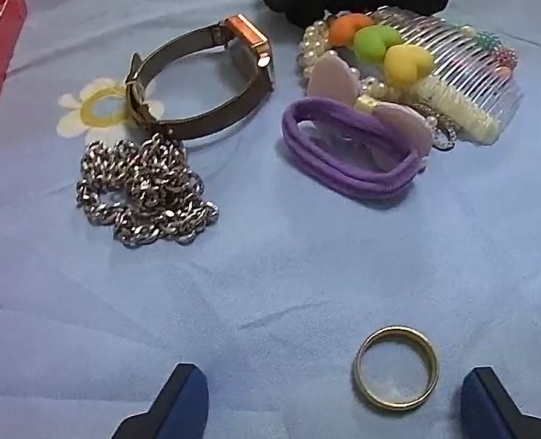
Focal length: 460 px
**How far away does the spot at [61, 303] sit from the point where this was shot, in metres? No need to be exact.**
0.13 metres

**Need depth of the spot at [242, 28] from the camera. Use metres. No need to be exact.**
0.18 metres

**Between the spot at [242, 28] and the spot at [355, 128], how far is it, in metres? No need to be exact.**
0.07 metres

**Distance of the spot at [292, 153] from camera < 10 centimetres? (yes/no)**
no

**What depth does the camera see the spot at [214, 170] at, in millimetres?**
159 millimetres

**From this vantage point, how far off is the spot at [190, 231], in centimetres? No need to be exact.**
14 centimetres

